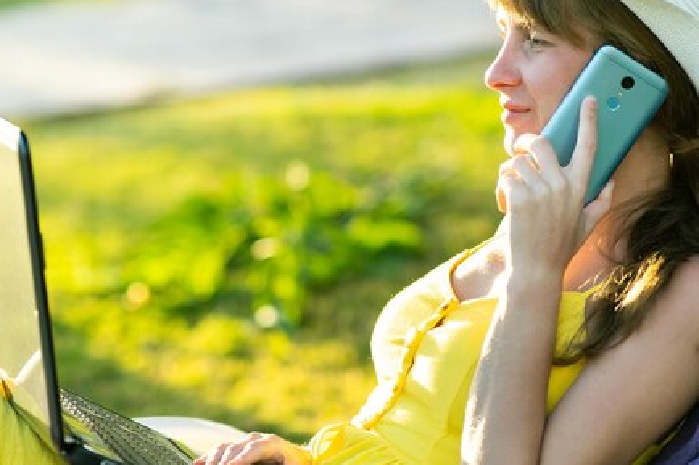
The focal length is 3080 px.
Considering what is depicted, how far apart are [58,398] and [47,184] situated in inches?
365

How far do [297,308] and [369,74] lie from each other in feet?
24.1

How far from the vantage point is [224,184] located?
11625mm

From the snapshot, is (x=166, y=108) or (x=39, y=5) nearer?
(x=166, y=108)

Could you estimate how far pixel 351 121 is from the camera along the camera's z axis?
13.8 meters

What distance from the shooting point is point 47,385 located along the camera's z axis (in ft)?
12.8

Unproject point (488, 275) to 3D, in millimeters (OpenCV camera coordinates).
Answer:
(227, 71, 5020)

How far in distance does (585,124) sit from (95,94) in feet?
40.1

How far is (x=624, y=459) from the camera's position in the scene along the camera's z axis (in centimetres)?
426

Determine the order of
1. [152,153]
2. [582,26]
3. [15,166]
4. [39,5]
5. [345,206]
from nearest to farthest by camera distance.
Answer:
[15,166]
[582,26]
[345,206]
[152,153]
[39,5]

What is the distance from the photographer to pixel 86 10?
790 inches

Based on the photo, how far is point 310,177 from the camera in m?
11.4

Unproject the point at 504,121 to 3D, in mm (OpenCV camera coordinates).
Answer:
(234, -167, 4632)

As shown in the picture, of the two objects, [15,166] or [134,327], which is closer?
[15,166]

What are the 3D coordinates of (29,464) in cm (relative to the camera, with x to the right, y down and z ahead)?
(-45, 32, 430)

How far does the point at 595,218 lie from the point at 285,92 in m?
11.7

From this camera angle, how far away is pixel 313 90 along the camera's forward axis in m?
16.1

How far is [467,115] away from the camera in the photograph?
13560 millimetres

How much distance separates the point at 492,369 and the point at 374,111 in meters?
9.87

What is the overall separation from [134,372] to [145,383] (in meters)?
0.19

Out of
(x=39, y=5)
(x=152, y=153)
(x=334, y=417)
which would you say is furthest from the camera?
(x=39, y=5)

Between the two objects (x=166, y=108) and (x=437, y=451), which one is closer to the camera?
(x=437, y=451)

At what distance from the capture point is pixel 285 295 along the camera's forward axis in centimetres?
995
